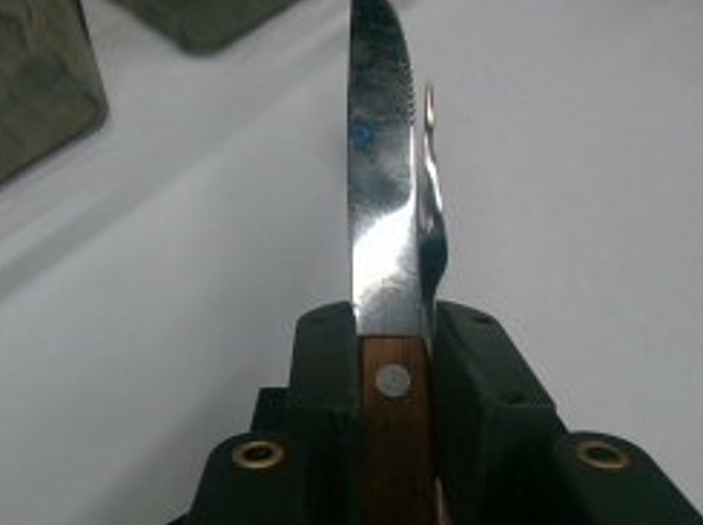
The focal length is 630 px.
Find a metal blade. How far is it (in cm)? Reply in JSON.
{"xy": [388, 311], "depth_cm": 9.9}
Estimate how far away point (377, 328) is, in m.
0.098
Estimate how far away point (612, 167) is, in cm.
20.4
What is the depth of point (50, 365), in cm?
15.3
